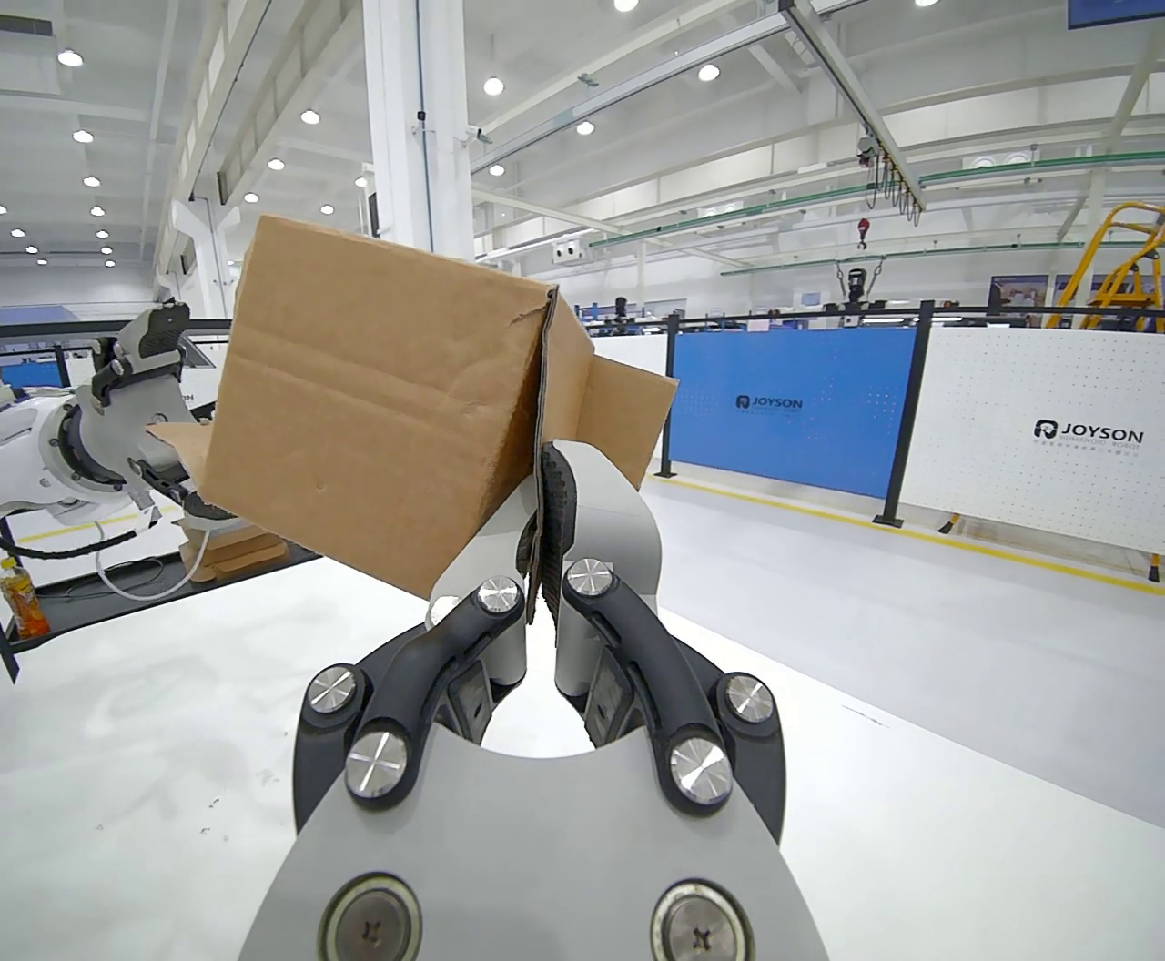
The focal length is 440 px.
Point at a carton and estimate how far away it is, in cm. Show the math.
Position in the image: (394, 389)
Opposite edges: (350, 565), (480, 266)
Size in the image = √((480 - 350)² + (565 - 266)²) = 326 px
Actual size ≈ 8.6 cm
Distance = focal length × actual size / size in the image = 440 × 8.6 / 326 = 11.6 cm
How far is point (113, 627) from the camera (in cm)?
51.3
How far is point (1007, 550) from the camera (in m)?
1.960
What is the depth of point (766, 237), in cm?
486.2
